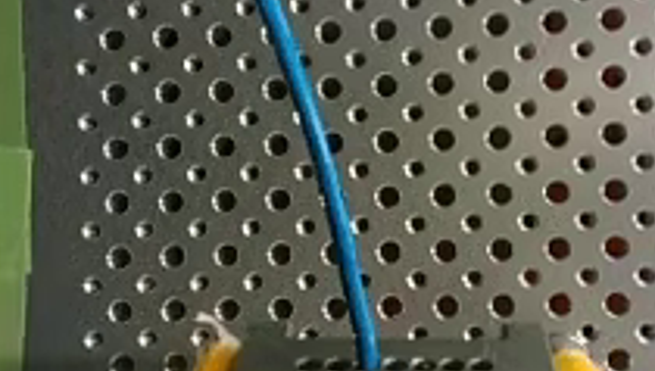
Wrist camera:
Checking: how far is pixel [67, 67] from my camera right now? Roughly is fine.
0.36 m.

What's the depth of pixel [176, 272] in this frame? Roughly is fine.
0.35 m.

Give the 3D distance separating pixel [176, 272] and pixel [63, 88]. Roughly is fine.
0.08 m.

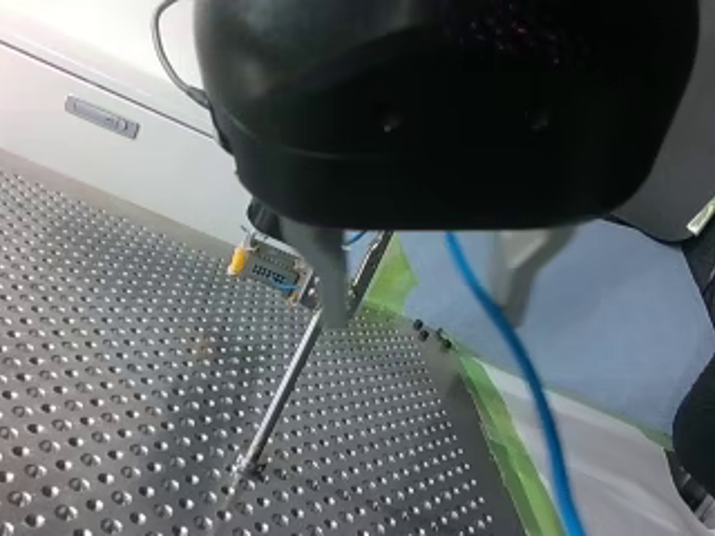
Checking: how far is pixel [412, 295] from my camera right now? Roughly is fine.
1.02 m.

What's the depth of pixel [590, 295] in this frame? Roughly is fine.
1.12 m.

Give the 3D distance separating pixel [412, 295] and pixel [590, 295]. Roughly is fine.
0.32 m.

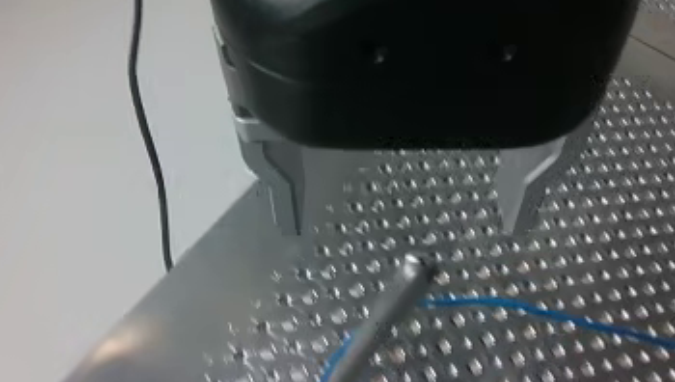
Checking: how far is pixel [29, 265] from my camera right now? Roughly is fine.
0.32 m.

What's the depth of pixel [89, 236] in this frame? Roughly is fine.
0.33 m.

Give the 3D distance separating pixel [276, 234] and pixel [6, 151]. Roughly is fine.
0.16 m.

